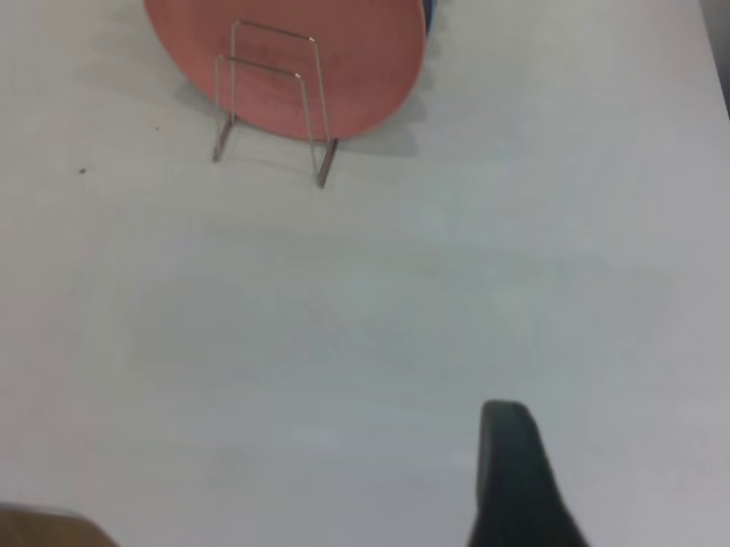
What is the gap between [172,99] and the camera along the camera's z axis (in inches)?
22.12

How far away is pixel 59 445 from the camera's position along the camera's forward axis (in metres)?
0.418

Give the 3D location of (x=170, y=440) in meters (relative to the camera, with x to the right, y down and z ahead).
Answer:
(-0.114, 0.098, 0.423)

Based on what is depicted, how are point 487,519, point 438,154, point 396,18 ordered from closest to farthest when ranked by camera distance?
point 487,519 < point 396,18 < point 438,154

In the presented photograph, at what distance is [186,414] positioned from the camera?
0.432m

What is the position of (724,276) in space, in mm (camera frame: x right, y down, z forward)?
(264, -2, 506)

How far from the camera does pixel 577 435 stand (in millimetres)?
439

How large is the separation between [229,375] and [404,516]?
0.139 m

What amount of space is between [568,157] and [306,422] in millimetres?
300

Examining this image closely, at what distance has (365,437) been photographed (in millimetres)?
430

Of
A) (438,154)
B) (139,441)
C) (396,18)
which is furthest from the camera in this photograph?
(438,154)

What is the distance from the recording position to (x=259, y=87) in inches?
21.24

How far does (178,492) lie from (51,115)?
1.042 feet

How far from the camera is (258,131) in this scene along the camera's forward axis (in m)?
0.551

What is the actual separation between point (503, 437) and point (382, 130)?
474mm

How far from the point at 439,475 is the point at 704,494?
0.528 feet

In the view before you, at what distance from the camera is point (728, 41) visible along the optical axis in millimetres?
653

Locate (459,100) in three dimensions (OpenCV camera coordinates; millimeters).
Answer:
(84, -149, 581)

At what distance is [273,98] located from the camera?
0.542m

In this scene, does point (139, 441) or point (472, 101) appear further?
point (472, 101)

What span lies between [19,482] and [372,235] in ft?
0.901

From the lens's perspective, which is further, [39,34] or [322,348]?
[39,34]

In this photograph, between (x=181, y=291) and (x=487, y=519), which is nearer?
(x=487, y=519)
